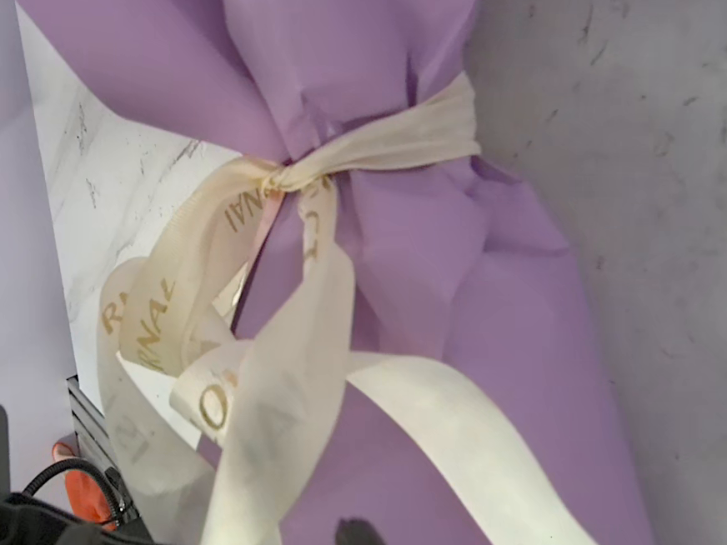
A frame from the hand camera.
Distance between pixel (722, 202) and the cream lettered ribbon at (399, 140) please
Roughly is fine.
Around 3 inches.

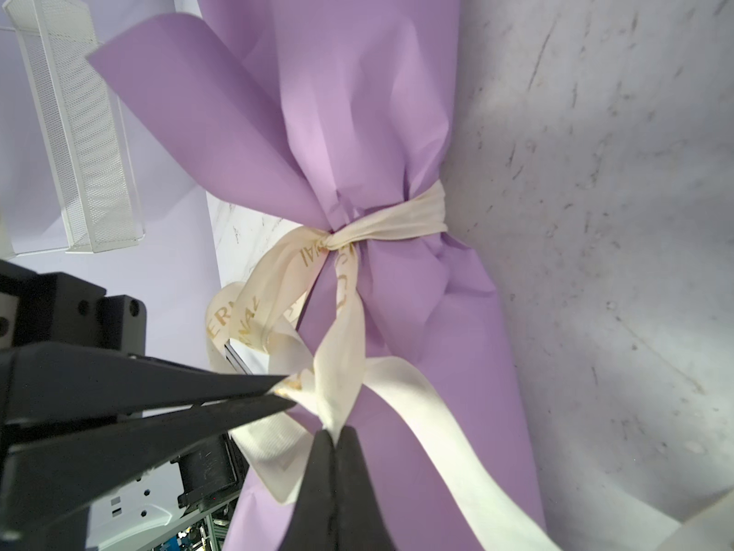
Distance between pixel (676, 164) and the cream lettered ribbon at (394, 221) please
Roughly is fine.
Around 3 inches.

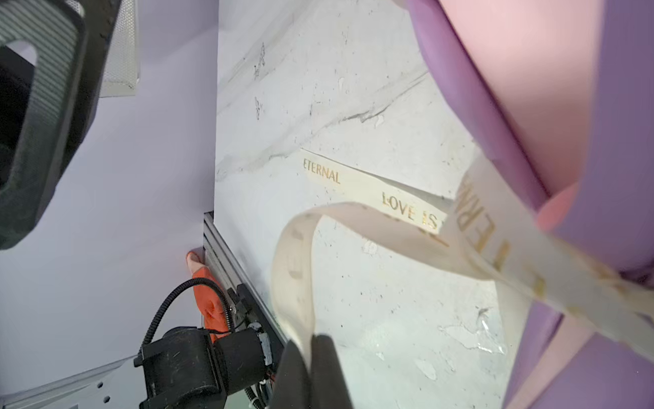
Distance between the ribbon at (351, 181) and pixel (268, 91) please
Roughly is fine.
Around 7 inches.

